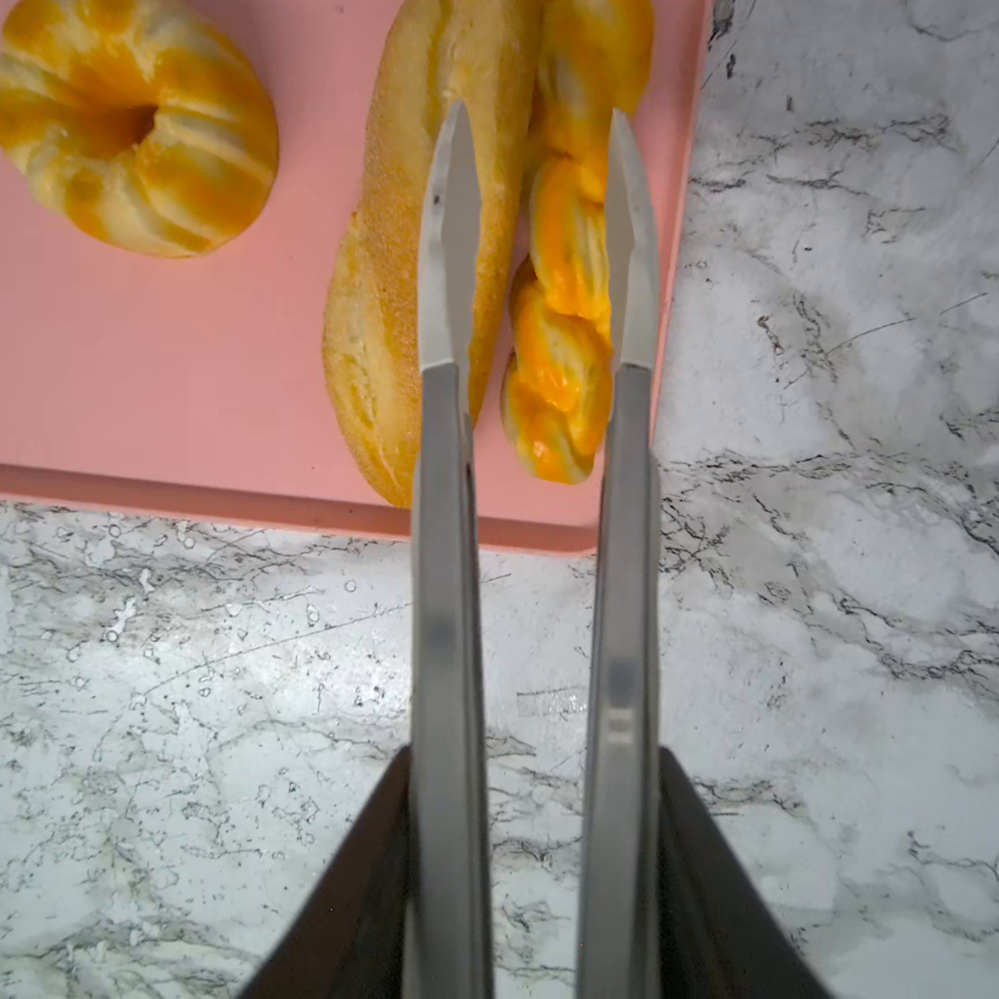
Sweeping a sheet leftward across the whole view, which ends up covered last: the long loaf at (373,339) or the twisted roll at (565,292)? the long loaf
If we want the twisted roll at (565,292) and the long loaf at (373,339) less likely to touch, which way should the long loaf at (373,339) be nudged sideways in the picture, right or left? left
